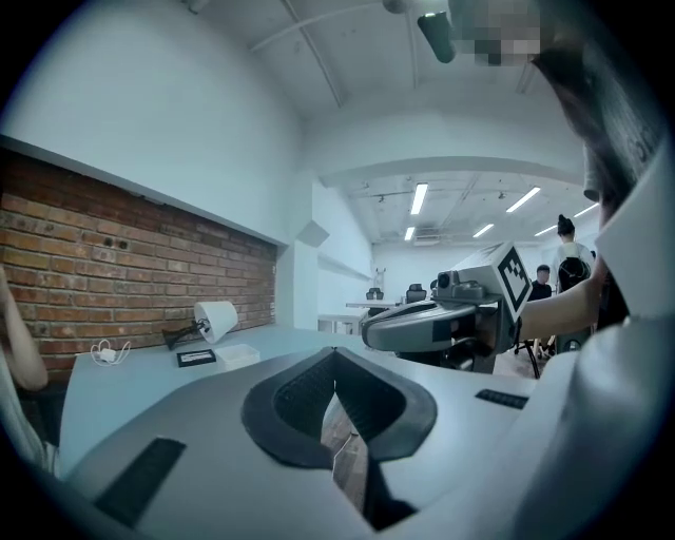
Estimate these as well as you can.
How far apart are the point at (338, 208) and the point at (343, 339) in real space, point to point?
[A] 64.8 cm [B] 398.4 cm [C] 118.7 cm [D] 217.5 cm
D
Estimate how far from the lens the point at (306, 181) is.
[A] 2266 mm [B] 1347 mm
B
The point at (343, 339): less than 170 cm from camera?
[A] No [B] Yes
B
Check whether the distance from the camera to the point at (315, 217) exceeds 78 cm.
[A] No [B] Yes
B
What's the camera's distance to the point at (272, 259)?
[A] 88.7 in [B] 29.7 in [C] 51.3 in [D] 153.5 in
C
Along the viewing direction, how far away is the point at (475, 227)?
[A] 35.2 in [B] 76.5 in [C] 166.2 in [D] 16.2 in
C
